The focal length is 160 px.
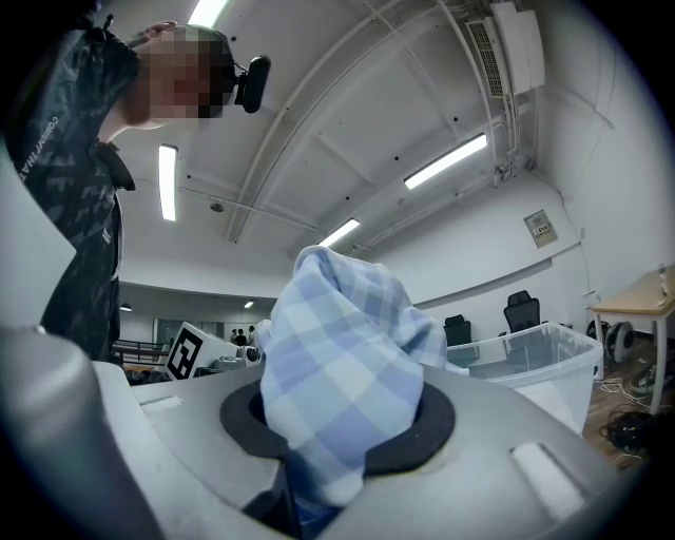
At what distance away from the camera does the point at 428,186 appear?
93.21 inches

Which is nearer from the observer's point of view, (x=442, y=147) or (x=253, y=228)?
(x=442, y=147)

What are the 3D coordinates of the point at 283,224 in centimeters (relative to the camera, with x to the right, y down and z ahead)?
(-110.5, -104.3, 307.9)

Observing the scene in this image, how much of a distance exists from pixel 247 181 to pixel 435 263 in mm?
3440

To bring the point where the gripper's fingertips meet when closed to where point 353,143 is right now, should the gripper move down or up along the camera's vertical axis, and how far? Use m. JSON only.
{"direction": "up", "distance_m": 1.797}

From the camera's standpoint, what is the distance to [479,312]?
212.7 centimetres

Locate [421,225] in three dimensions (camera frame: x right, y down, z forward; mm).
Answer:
(1724, -1031, 2986)

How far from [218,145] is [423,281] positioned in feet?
13.026

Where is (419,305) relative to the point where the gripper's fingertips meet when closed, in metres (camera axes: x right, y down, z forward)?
(1.637, 0.547, 2.850)

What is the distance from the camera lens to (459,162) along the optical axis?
186.4 centimetres

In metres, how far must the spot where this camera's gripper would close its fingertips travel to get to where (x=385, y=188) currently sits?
2.643

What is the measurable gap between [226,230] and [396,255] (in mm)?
3699

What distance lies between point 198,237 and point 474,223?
5.237 meters

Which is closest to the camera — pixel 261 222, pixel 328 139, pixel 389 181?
pixel 328 139

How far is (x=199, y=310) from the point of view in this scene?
4.024 metres

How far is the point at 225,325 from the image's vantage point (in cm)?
421.6

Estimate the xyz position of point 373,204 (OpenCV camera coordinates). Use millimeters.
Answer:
(602, -1179, 2478)

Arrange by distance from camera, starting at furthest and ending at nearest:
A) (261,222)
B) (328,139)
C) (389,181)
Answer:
(261,222) > (389,181) > (328,139)

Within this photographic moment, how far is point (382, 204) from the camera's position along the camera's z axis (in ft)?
9.029

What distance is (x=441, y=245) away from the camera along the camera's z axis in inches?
105.10

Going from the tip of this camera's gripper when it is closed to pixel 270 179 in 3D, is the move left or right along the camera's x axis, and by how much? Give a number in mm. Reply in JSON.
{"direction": "left", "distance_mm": 943}

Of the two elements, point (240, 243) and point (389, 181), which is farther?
point (240, 243)

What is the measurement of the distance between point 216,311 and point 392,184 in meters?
5.858

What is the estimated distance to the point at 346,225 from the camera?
2.475 metres

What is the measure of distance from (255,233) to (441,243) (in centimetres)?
377.3

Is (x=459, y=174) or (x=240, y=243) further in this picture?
(x=240, y=243)

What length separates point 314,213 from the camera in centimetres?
298.1
